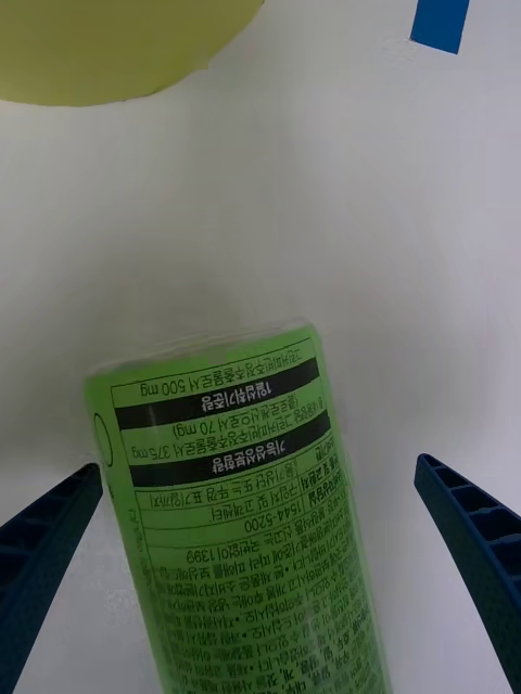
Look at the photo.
[request] Does the green bottle at (250, 521) sit beyond the 0.06 m mark from the camera?
[A] Yes
[B] No
[reply] A
[request] So how far away from us is the spot at pixel (147, 667) in this picture?
[A] 0.055 m
[B] 0.077 m
[C] 0.155 m
[D] 0.109 m
[reply] C
[request] Distance from camera to the spot at pixel (313, 36): does it exceed 0.082 m?
[A] Yes
[B] No
[reply] A
[request] What's the camera depth reading for the spot at pixel (490, 297)?
[A] 0.070 m
[B] 0.164 m
[C] 0.251 m
[D] 0.107 m
[reply] B
[request] Determine whether the spot at pixel (383, 625) is positioned at a distance of less than 0.41 m from the camera.
[A] Yes
[B] No
[reply] A
